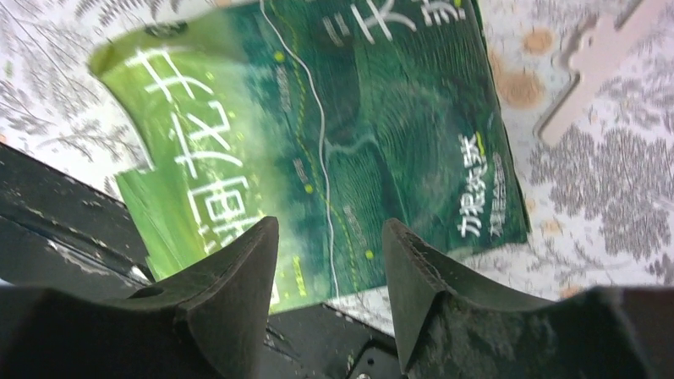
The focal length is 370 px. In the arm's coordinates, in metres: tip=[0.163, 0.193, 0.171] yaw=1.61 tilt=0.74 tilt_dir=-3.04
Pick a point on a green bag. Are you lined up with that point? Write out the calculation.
Green bag: at (311, 106)
Going straight down, the gripper lands at: (339, 190)
Error right in the image ≈ -0.016 m
Error up in the image ≈ 0.052 m
Image right, in the arm's axes = (cos(yaw), sin(yaw)) = (cos(1.61), sin(1.61)) = (-0.039, 0.999)
Image up, in the arm's axes = (-sin(yaw), cos(yaw)) = (-0.999, -0.039)
Move = error right × image right + error up × image up = -0.016 × (-0.039, 0.999) + 0.052 × (-0.999, -0.039) = (-0.051, -0.018) m
Goal = tip + move = (0.163, 0.193) + (-0.051, -0.018) = (0.112, 0.175) m
Length of the move = √((-0.051)² + (-0.018)²) = 0.054 m
Lined up (within 0.02 m)? 0.054 ≥ 0.02, so no
